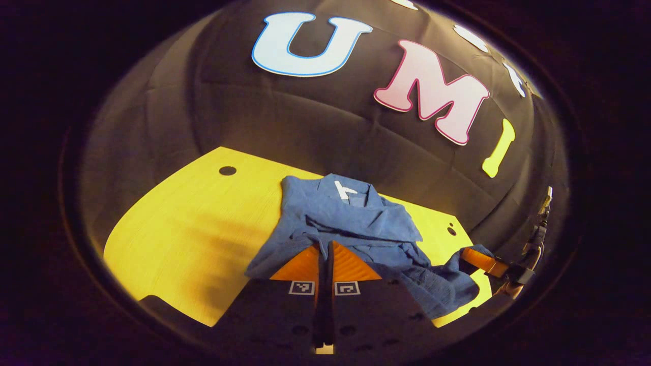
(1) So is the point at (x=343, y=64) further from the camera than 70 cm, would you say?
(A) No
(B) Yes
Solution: (A)
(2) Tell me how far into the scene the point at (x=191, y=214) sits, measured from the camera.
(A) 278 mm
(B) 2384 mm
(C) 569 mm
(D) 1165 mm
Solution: (A)
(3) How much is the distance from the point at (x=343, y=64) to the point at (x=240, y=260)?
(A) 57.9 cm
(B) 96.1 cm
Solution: (A)
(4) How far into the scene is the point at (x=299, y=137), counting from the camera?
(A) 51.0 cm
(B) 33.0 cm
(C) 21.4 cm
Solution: (A)
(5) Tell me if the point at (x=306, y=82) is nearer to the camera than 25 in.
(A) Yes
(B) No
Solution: (A)
